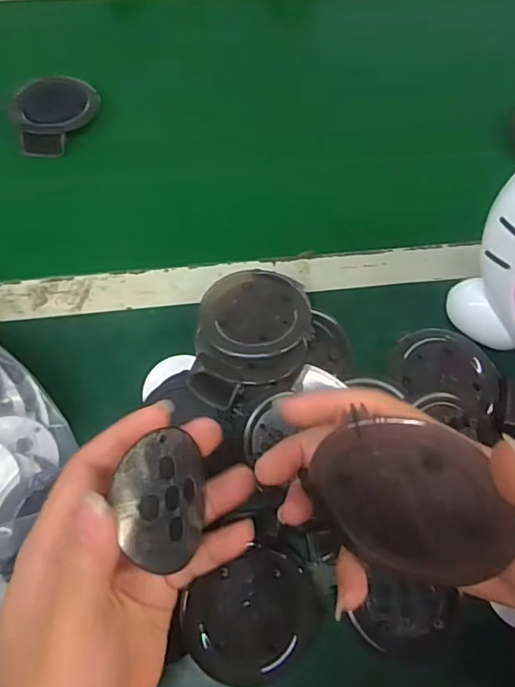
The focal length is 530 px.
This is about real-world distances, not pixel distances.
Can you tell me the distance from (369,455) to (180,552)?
0.327 ft

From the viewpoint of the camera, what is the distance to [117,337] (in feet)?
1.50

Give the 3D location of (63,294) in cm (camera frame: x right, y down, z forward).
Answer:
(-17.2, -4.4, 47.5)

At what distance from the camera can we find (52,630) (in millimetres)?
219

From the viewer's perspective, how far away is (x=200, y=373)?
425 mm

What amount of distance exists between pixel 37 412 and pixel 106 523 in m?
0.20

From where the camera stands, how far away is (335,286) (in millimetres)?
485

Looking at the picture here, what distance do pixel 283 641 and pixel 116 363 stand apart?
0.24m

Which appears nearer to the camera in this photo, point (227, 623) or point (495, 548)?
point (495, 548)

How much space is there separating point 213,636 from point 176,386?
6.91 inches

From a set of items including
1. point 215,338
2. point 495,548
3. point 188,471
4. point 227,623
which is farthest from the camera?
point 215,338

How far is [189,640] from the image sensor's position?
36.8cm

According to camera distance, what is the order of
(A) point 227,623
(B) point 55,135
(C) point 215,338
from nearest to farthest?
1. (A) point 227,623
2. (C) point 215,338
3. (B) point 55,135

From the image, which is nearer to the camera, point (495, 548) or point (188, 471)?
point (495, 548)

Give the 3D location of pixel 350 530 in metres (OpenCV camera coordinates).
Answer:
(0.044, 0.089, 0.260)

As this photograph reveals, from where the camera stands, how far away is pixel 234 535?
27.8 centimetres

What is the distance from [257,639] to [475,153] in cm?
53.9

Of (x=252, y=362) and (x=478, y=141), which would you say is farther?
(x=478, y=141)

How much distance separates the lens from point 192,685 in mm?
369

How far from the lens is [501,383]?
1.410ft

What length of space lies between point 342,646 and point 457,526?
18.5 centimetres

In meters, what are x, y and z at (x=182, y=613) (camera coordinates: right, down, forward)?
(-0.051, 0.181, 0.373)

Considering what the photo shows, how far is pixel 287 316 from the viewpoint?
43.3 centimetres
